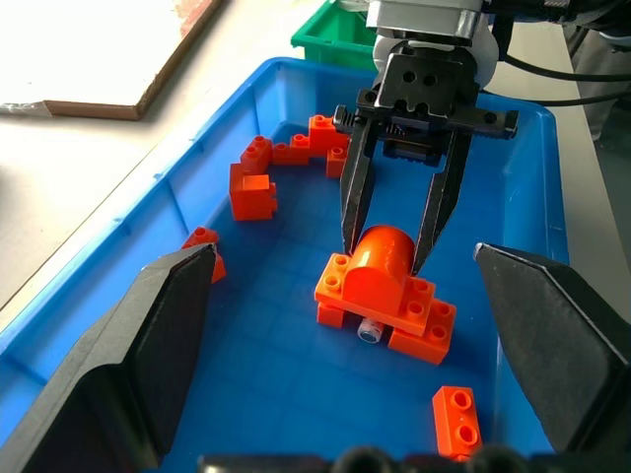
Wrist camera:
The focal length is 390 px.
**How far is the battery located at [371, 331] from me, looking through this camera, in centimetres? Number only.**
21.3

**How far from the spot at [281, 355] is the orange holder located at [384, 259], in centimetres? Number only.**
8.2

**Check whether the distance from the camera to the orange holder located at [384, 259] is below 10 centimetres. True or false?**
False

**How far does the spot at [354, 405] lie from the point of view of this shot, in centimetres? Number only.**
19.9

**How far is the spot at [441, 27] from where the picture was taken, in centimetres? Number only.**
15.2

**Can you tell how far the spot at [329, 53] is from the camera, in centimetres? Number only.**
32.1

